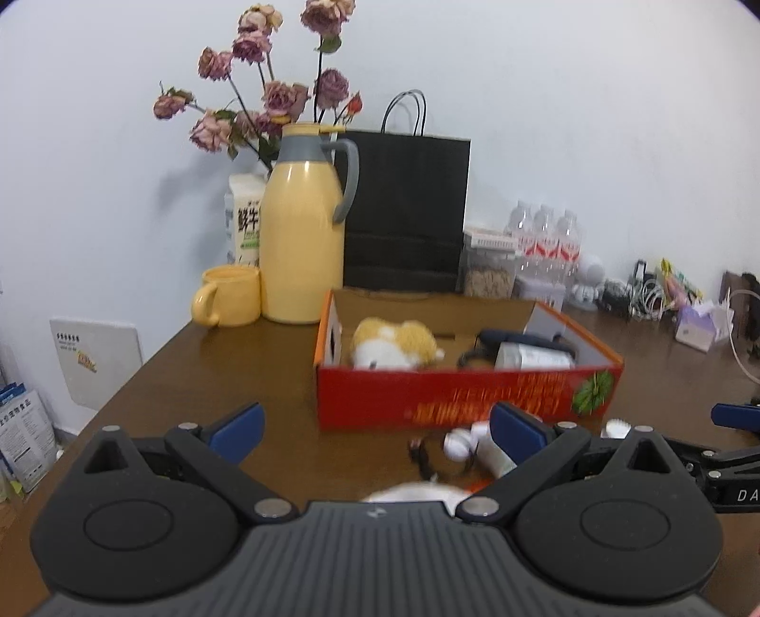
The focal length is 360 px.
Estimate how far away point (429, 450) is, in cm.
29.7
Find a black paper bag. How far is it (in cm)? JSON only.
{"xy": [404, 221], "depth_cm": 64.8}
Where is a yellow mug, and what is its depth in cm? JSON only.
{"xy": [228, 298], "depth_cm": 50.4}
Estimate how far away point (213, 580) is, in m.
0.038
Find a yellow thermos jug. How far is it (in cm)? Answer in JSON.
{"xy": [304, 206], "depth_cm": 49.3}
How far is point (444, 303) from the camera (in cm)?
51.6
